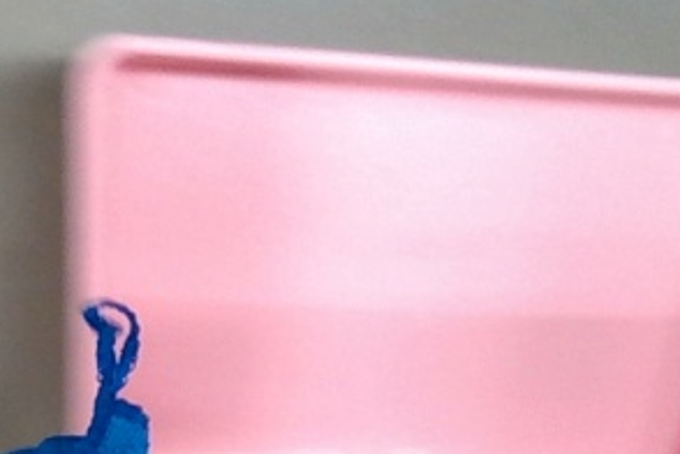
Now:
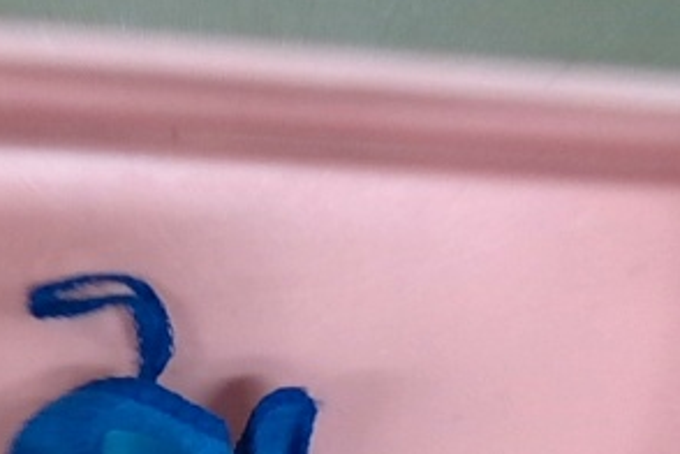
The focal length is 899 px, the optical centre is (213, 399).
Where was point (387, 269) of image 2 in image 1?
[550, 160]
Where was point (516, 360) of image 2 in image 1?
[620, 216]
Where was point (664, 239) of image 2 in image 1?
out of view
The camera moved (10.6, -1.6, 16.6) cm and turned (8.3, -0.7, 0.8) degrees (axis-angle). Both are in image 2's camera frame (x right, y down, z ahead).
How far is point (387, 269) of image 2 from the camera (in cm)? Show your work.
Same point in image 1: (550, 160)
Lens distortion: small
Without the rotation = (550, 160) rotated by (-8.3, 0.7, -0.8) degrees = (551, 290)
Shift in x = 551 - 387 = 164 px
Pixels from centre = 551 - 213 = 338 px
Depth = (focal length * move right - pixels from centre * move ahead) / shift = (899 * 10.6 - 338 * 16.6) / 164 = (9529.4 - 5610.8) / 164 = 3918.6 / 164 = 23.9 cm
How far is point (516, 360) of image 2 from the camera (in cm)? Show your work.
Same point in image 1: (620, 216)
Lens distortion: small
Without the rotation = (620, 216) rotated by (-8.3, 0.7, -0.8) degrees = (624, 342)
Shift in x = 624 - 516 = 108 px
Pixels from centre = 624 - 213 = 411 px
Depth = (focal length * move right - pixels from centre * move ahead) / shift = (899 * 10.6 - 411 * 16.6) / 108 = (9529.4 - 6822.6) / 108 = 2706.8 / 108 = 25.1 cm
